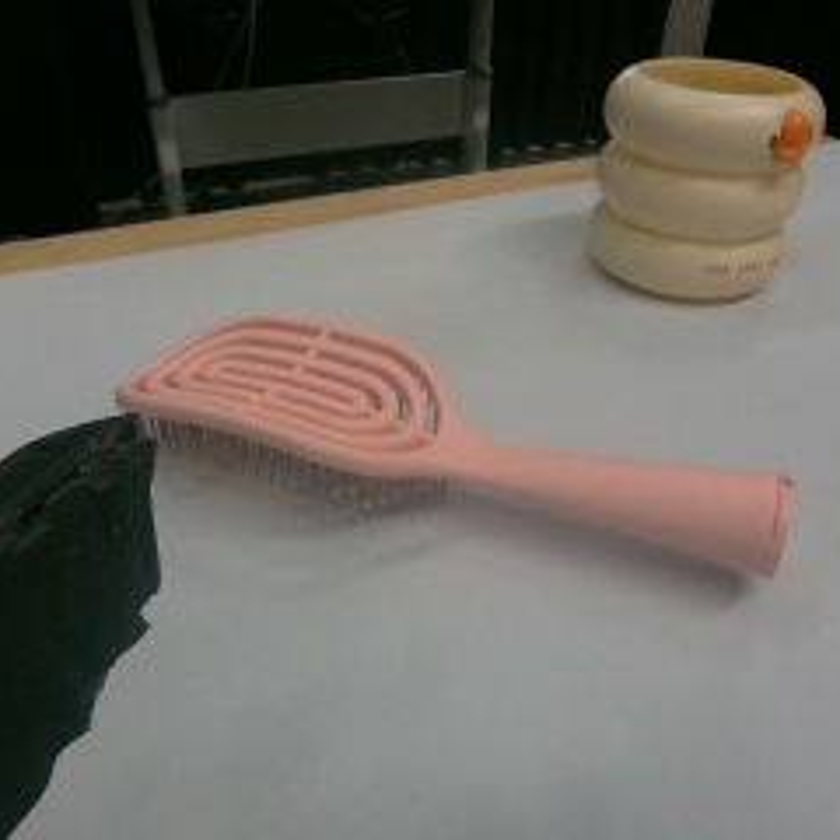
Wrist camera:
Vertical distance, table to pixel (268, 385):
3 centimetres
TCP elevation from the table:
10 centimetres
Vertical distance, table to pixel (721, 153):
8 centimetres
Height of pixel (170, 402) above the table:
3 centimetres
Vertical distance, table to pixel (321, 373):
3 centimetres
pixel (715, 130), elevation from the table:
9 centimetres
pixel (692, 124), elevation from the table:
9 centimetres
